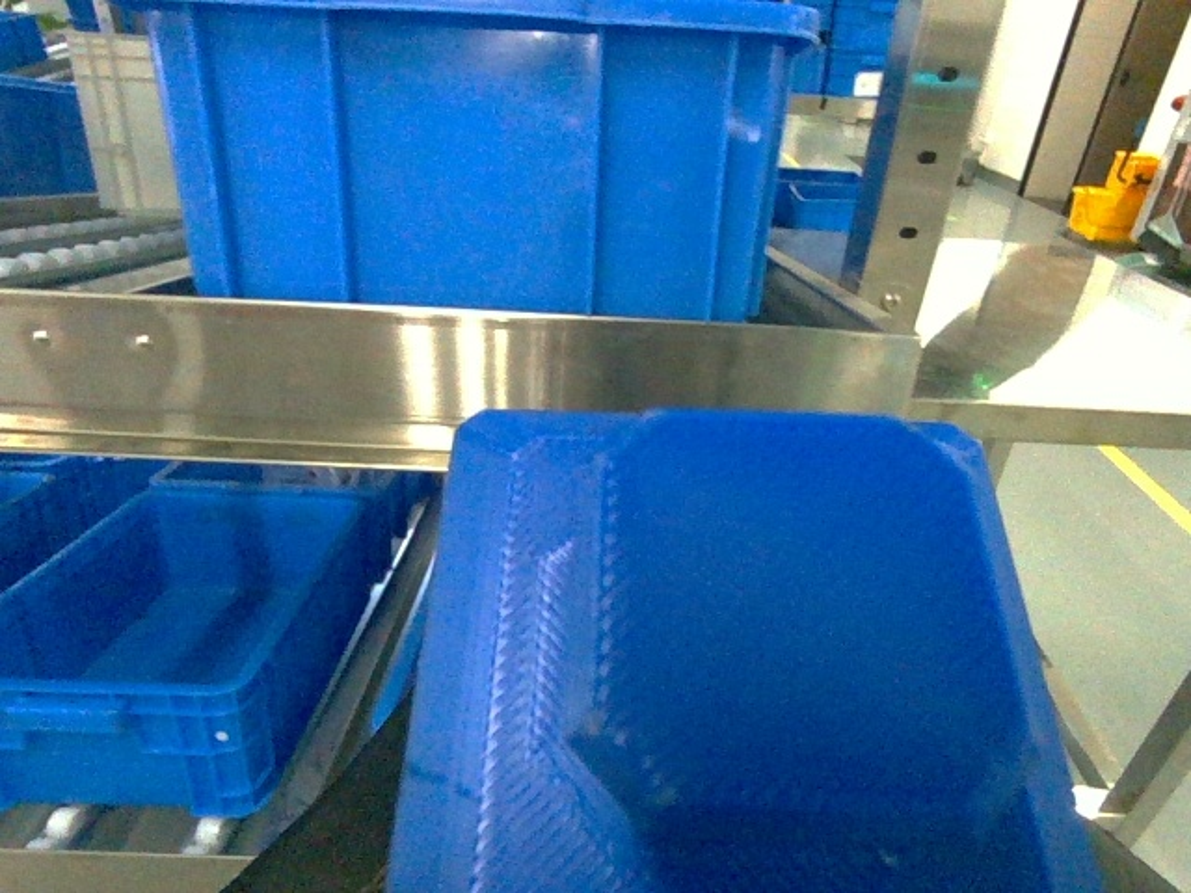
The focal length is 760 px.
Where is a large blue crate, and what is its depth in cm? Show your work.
Position in the image: (468, 157)
Edges: (173, 160), (776, 160)
Size in the image = 776 - 173 = 603 px
Physical size: about 31.6 cm
Distance from the camera = focal length * physical size / size in the image = 760 * 31.6 / 603 = 39.8 cm
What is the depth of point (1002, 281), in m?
1.021
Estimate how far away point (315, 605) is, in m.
0.868
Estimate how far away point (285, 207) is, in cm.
39.9
